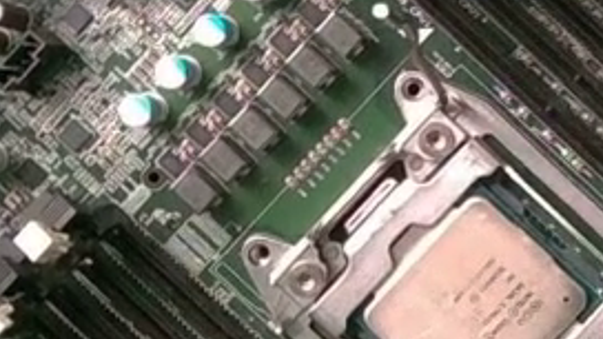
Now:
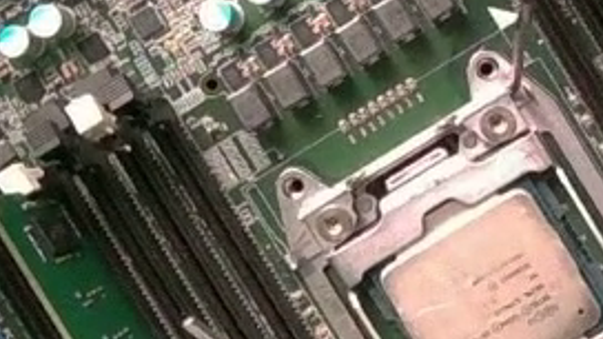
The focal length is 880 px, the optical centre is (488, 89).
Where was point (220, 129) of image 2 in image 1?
[174, 218]
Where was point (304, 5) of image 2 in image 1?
[221, 76]
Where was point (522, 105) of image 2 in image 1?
[455, 115]
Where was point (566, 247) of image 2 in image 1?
[535, 240]
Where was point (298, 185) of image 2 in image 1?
[263, 251]
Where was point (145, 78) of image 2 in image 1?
[88, 189]
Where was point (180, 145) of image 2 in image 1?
[138, 244]
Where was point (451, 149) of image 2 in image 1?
[399, 177]
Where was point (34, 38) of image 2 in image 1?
out of view
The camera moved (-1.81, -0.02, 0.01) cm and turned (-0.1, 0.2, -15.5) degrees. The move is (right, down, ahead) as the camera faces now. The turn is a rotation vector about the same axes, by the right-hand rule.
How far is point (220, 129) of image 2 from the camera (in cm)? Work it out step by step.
Match in image 1: (174, 218)
Lens distortion: small
With the camera's turn undone = (174, 218) rotated by (0.1, -0.2, 15.5) degrees = (148, 128)
Parallax in x = 148 - 220 = -72 px
Pixels from centre = 148 - 488 = -340 px
Depth = (focal length * move right - pixels from centre * move ahead) / parallax = (880 * (-1.81) - (-340) * 0.01) / (-72) = (-1592.8 - (-3.4)) / (-72) = -1589.4 / (-72) = 22.1 cm
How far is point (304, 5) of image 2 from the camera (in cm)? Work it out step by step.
Match in image 1: (221, 76)
Lens distortion: small
With the camera's turn undone = (221, 76) rotated by (0.1, -0.2, 15.5) degrees = (231, 3)
Parallax in x = 231 - 304 = -73 px
Pixels from centre = 231 - 488 = -257 px
Depth = (focal length * move right - pixels from centre * move ahead) / parallax = (880 * (-1.81) - (-257) * 0.01) / (-73) = (-1592.8 - (-2.57)) / (-73) = -1590.23 / (-73) = 21.8 cm
